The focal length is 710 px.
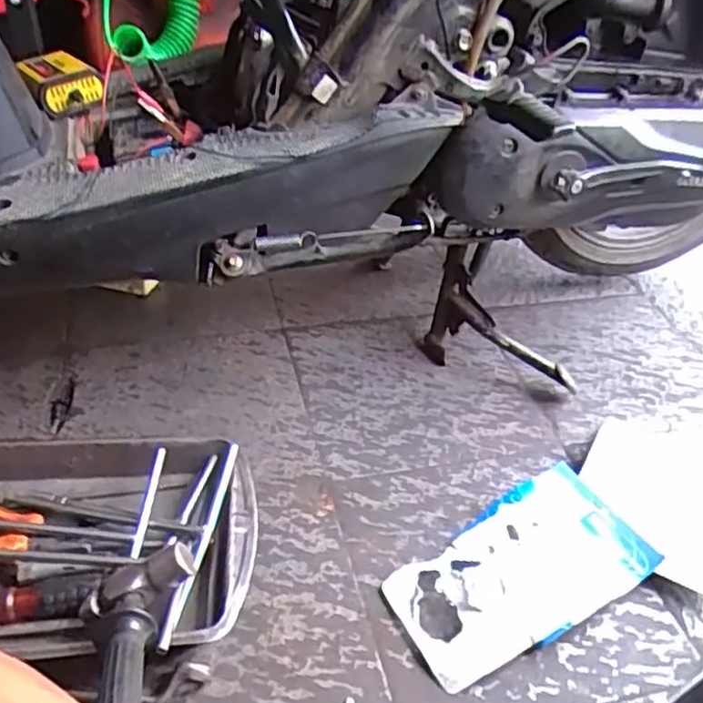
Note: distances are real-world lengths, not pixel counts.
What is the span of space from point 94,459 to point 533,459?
0.51 m

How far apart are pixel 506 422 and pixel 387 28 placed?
0.48 metres

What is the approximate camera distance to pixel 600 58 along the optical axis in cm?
81.1

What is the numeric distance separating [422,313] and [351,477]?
347 mm

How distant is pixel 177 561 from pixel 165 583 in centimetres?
2.1

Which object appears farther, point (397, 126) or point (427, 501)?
point (427, 501)

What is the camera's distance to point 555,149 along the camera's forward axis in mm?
779

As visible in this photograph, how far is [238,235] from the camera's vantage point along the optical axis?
738mm

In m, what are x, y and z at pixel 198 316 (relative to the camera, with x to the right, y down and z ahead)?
(-0.223, -0.051, 1.037)

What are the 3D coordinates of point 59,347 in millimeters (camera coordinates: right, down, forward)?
(-391, -5, 956)

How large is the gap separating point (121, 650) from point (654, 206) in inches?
28.77

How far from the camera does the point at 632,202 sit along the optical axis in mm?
835

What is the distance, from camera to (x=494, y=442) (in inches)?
34.43

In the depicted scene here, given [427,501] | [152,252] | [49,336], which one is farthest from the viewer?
[49,336]

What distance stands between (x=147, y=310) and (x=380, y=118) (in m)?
0.51

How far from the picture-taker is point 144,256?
0.71 metres

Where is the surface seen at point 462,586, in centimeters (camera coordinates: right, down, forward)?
(10.6, 22.5, 68.1)

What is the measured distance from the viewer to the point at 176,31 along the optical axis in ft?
4.07

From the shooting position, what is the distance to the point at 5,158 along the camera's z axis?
71.9 centimetres

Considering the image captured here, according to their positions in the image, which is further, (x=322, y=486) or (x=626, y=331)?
(x=626, y=331)

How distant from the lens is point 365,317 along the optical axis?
1.06 m

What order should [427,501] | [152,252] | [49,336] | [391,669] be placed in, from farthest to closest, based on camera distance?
[49,336] → [427,501] → [152,252] → [391,669]

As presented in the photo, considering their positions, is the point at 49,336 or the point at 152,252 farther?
the point at 49,336
